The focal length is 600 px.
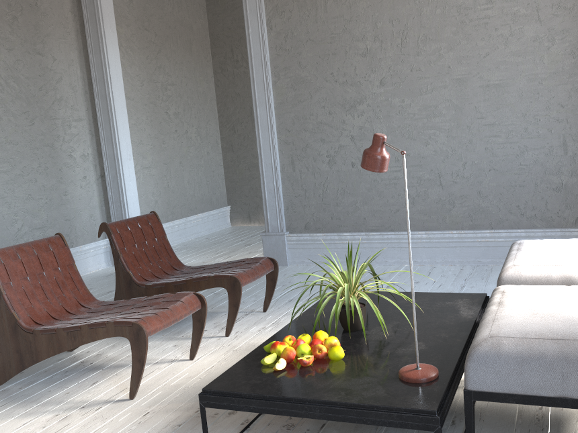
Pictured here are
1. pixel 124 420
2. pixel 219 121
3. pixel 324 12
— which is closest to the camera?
pixel 124 420

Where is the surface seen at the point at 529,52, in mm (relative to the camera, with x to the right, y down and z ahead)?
(1786, -1222, 4320)

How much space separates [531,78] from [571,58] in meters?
0.30

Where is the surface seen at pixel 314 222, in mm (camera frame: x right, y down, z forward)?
(231, 54, 5276)

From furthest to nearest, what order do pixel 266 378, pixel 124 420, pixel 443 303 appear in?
pixel 443 303
pixel 124 420
pixel 266 378

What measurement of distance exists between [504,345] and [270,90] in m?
3.83

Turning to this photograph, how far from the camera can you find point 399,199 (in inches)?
194

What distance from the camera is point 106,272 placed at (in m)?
5.91

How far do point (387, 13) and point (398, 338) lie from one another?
3164 mm

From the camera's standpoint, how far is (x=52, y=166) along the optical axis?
5649 mm

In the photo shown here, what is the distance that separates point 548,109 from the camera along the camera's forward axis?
4327mm

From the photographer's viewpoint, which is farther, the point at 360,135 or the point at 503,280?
the point at 360,135

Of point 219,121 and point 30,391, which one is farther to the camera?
point 219,121

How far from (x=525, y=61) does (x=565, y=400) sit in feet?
10.8

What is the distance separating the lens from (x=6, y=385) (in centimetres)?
318

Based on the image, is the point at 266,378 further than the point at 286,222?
No

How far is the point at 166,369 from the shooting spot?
3.15m

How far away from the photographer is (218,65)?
809 cm

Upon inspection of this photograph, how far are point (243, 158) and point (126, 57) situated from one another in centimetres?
214

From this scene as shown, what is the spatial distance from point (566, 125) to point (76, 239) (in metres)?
4.48

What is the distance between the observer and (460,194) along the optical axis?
4.70 m

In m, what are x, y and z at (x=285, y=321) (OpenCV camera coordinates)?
(-0.02, 0.66, 3.75)

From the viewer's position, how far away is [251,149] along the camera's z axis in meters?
8.08
